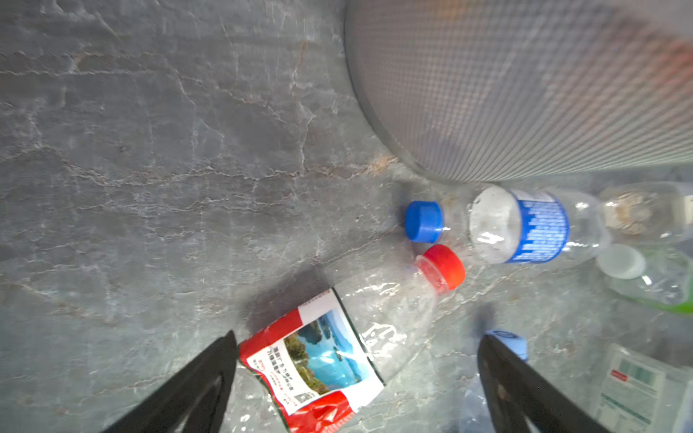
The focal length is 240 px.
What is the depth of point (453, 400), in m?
0.222
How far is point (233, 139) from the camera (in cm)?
16.7
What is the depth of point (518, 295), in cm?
24.8
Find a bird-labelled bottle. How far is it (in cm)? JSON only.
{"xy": [506, 226], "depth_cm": 17.7}
